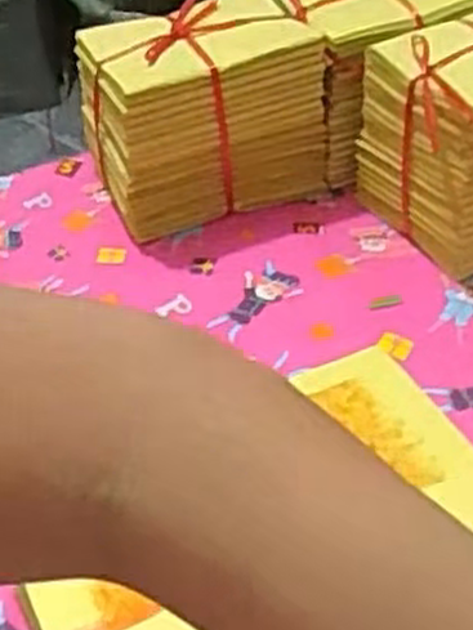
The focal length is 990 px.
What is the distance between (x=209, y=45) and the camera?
70.5 centimetres

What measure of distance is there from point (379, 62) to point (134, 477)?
55.5cm

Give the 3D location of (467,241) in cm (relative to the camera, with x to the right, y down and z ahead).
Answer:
(15.7, -5.1, 67.8)

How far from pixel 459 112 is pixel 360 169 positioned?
137 mm

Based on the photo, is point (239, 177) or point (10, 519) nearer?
point (10, 519)

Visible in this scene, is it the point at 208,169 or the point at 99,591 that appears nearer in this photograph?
the point at 99,591

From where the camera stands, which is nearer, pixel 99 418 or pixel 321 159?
pixel 99 418

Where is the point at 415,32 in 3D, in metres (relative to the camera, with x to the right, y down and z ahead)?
(0.124, -0.195, 0.672)

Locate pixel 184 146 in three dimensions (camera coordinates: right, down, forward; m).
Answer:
(-0.037, -0.122, 0.704)

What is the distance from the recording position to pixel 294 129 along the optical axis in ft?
2.385

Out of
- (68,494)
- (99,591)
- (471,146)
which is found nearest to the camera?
(68,494)

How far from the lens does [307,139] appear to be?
73.5 cm

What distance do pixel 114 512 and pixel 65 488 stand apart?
10mm

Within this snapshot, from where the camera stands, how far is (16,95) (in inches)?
88.98

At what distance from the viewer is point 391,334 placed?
2.127 ft

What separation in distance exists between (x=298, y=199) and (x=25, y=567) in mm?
585

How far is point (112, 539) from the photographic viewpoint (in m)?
0.199

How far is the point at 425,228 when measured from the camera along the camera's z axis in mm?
699

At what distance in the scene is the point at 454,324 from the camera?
656mm

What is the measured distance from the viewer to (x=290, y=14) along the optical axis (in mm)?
745

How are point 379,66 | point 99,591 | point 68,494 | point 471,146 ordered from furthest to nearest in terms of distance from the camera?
point 379,66
point 471,146
point 99,591
point 68,494

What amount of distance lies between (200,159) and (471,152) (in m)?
0.195
